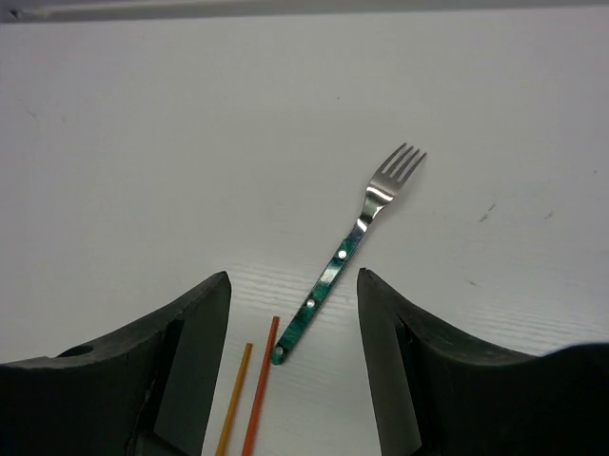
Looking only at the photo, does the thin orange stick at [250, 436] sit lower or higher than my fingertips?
lower
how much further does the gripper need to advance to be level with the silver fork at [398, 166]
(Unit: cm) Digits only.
17.4
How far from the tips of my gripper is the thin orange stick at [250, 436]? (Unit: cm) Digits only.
21.2
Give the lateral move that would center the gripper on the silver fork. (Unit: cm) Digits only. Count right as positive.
8.7
